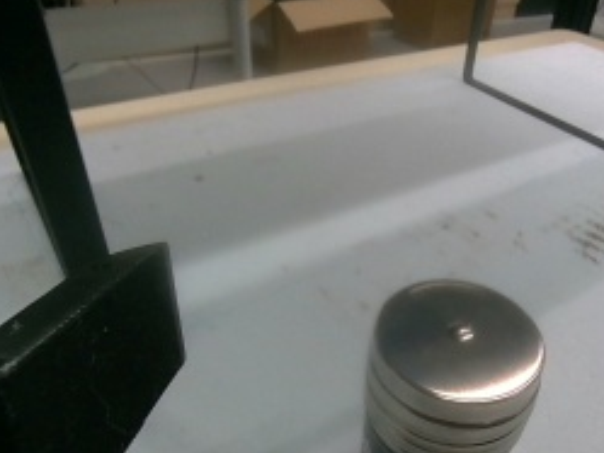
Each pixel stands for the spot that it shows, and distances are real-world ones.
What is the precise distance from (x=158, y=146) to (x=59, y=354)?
0.31 meters

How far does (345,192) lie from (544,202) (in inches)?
4.89

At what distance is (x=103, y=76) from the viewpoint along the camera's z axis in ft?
7.48

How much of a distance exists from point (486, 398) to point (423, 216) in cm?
20.1

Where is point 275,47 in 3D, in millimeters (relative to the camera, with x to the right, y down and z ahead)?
(-104, -769, 2328)

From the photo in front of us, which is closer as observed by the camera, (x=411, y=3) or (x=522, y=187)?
(x=522, y=187)

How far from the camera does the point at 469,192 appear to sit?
1.049 feet

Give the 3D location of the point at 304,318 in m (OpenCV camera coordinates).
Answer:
(0.002, 0.041, 0.234)

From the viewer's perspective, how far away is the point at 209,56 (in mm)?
2438

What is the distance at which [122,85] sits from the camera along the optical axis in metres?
2.19

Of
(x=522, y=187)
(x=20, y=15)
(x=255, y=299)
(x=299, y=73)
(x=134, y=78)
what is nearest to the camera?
(x=20, y=15)

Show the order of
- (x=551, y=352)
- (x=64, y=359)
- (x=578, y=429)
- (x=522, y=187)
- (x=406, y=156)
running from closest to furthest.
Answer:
(x=64, y=359), (x=578, y=429), (x=551, y=352), (x=522, y=187), (x=406, y=156)

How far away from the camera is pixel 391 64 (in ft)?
1.69

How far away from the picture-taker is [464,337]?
116 millimetres

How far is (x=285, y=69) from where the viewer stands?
2377 mm

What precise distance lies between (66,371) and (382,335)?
0.230ft

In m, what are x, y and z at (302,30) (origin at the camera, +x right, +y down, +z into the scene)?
(0.009, -0.796, 2.183)

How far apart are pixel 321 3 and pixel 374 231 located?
2.20 m

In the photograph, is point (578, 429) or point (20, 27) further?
point (578, 429)

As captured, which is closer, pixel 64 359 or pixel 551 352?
pixel 64 359

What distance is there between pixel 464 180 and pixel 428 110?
4.50 inches

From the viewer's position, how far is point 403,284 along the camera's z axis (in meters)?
0.25

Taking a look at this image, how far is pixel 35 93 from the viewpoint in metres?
0.13
